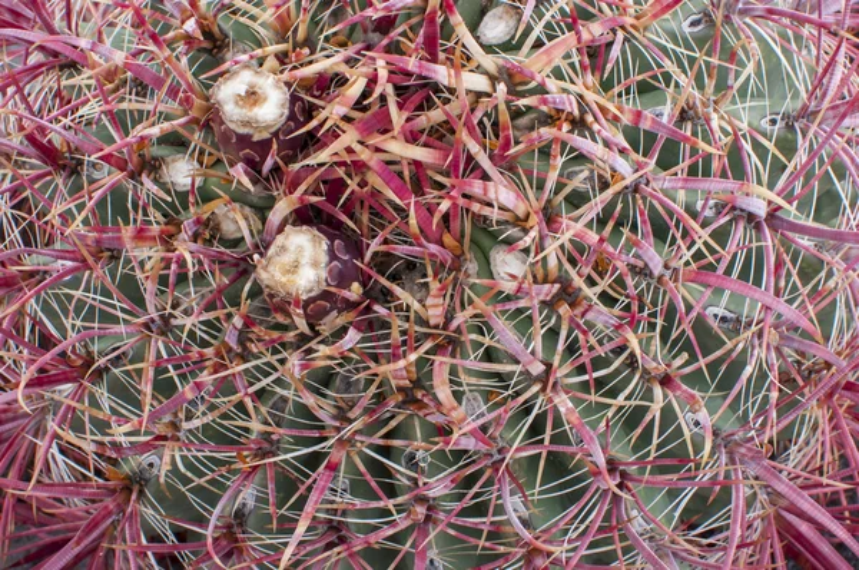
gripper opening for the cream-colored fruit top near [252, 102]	0.022 m
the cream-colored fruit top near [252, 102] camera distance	0.364 m
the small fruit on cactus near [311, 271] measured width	0.026 m
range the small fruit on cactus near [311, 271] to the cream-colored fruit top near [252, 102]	0.051 m
